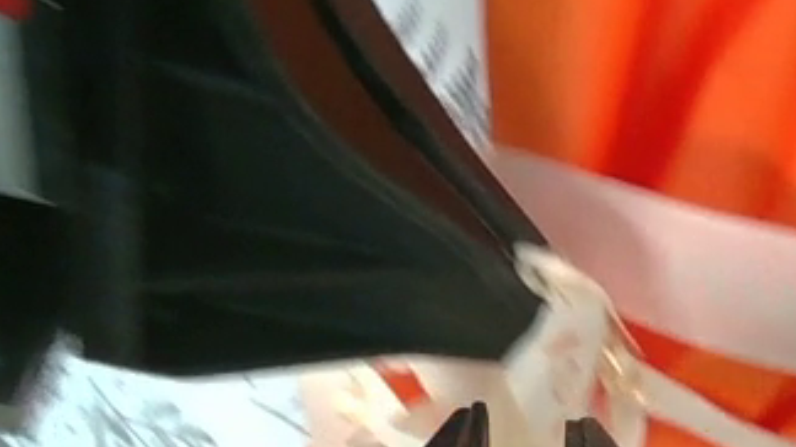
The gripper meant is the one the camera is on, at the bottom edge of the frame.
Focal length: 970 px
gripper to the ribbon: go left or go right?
right
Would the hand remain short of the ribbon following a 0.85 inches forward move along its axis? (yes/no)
yes
